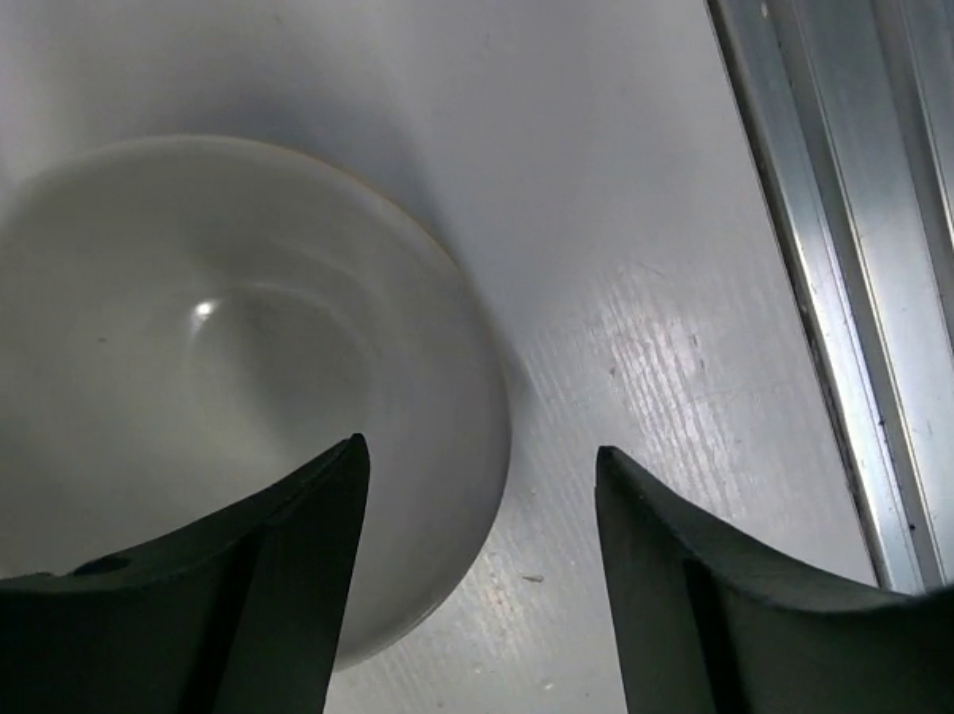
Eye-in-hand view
sideways offset of the plain white bowl @ [207, 365] from fingertips (cm):
left by 7
range to the metal rail @ [891, 287] from gripper tips (cm):
14
the plain white bowl @ [207, 365] approach depth from the gripper tips (cm):
2
